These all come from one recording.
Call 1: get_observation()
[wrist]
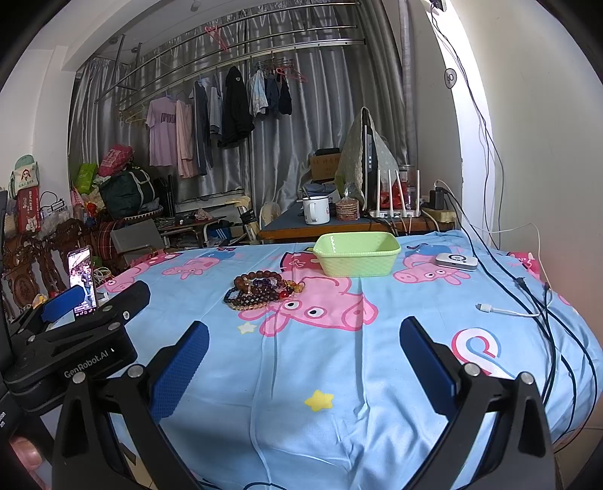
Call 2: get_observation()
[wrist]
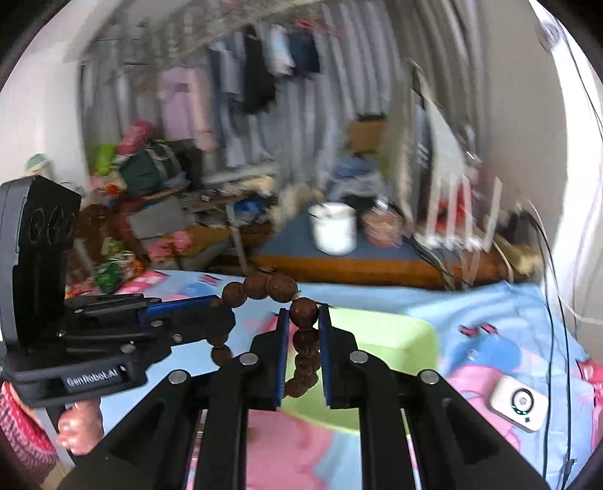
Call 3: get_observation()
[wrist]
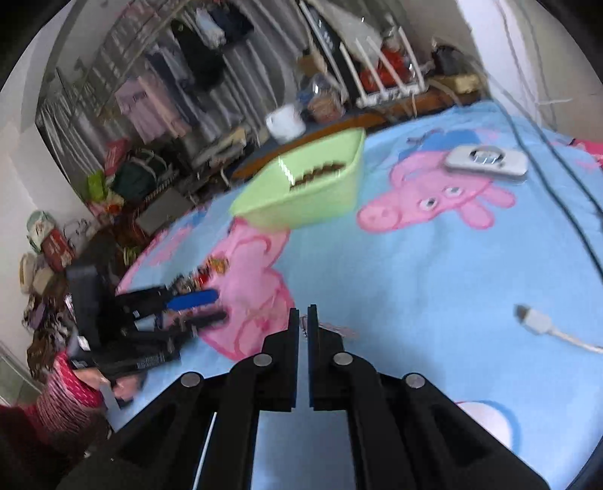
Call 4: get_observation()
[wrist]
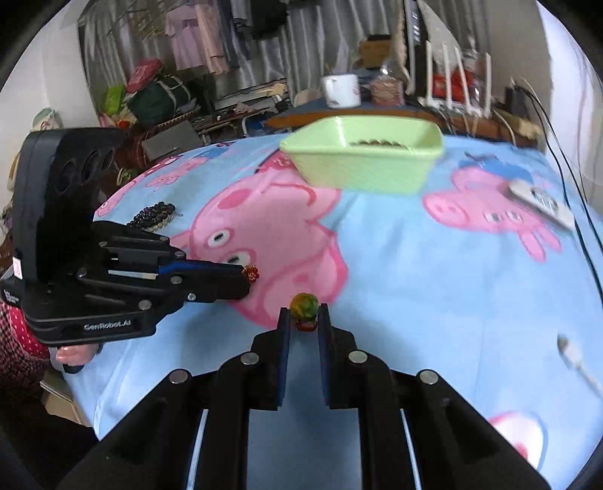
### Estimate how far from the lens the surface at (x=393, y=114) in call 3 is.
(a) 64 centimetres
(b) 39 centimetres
b

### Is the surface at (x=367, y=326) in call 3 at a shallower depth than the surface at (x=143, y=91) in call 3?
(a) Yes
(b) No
a

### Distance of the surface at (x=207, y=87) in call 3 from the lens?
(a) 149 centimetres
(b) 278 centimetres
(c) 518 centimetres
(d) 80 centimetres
a

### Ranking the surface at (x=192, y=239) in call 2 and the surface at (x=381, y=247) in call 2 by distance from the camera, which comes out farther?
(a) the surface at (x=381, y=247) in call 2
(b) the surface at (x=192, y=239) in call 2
b

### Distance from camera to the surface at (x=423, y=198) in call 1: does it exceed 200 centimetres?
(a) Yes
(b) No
b

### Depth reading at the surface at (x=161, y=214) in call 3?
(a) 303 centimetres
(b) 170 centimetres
b

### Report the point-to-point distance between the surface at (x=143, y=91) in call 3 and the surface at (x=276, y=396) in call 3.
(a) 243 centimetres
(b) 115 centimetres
a

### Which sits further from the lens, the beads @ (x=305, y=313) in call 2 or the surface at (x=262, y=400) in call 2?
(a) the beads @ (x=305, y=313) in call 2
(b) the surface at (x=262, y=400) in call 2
a

